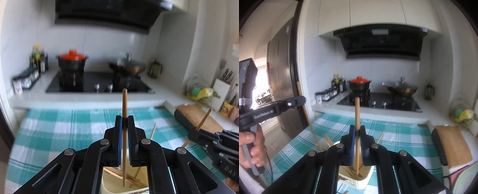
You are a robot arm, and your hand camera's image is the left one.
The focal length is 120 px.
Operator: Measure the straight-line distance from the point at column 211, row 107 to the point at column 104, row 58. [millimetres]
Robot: 1079 mm.
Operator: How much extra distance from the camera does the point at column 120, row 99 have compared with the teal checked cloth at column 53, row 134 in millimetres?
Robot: 252 mm.
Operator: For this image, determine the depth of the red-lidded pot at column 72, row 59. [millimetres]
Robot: 677 mm.
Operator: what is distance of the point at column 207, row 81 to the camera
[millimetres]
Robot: 755 mm.
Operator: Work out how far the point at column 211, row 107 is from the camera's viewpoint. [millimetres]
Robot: 728 mm.
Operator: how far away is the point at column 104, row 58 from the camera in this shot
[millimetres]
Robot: 1069 mm.
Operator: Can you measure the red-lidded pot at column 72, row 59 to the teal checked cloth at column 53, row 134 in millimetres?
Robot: 476 mm.
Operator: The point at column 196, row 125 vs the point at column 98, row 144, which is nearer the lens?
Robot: The point at column 98, row 144.
